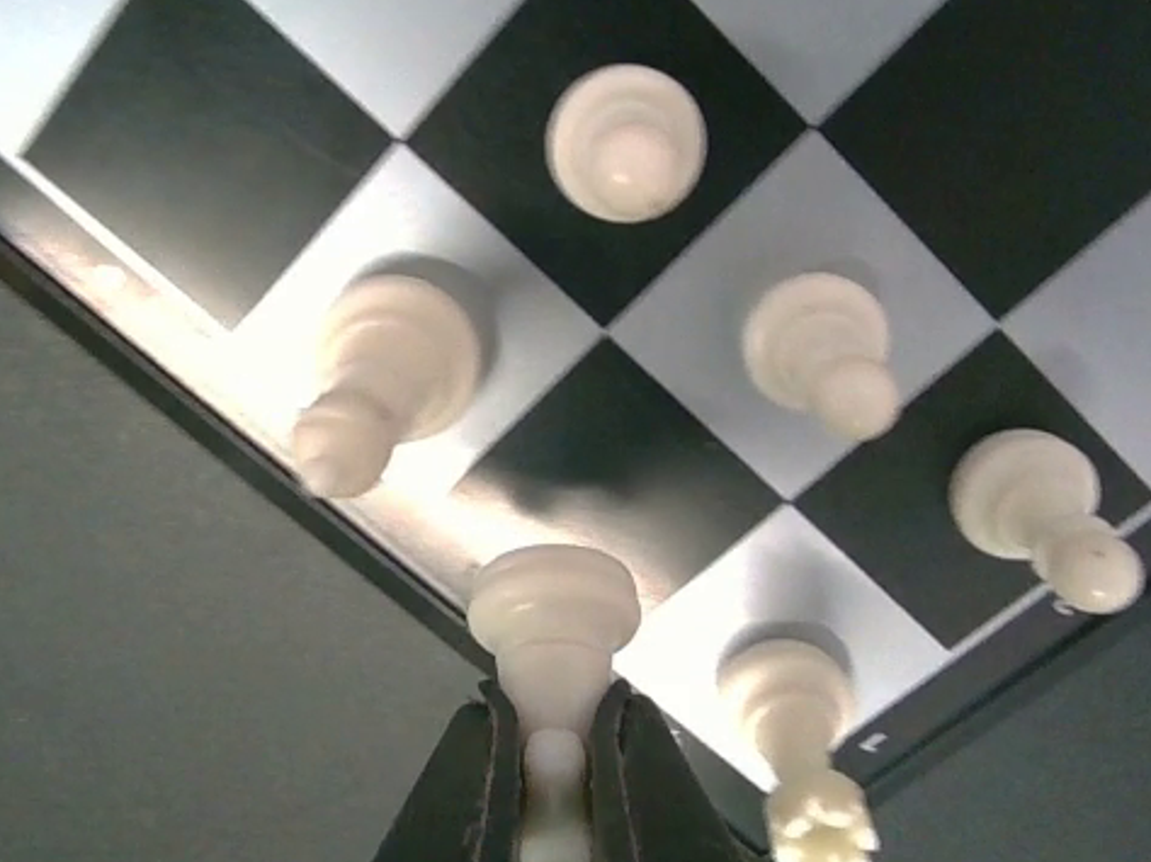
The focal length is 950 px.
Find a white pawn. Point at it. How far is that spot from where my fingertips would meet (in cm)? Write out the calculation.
Where the fingertips would meet: at (552, 746), depth: about 9.6 cm
White pawn: at (1023, 491), depth: about 10.7 cm
Forward = object depth - fingertip depth = 10.7 - 9.6 = 1.1 cm
Right of the fingertips: about 5.4 cm
Down from the fingertips: about -2.5 cm
Total distance = sqrt(forward^2 + right^2 + down^2) = sqrt(1.1^2 + 5.4^2 + (-2.5)^2) = 6.1 cm
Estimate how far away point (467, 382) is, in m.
0.109
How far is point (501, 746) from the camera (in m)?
0.078
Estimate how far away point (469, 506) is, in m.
0.120
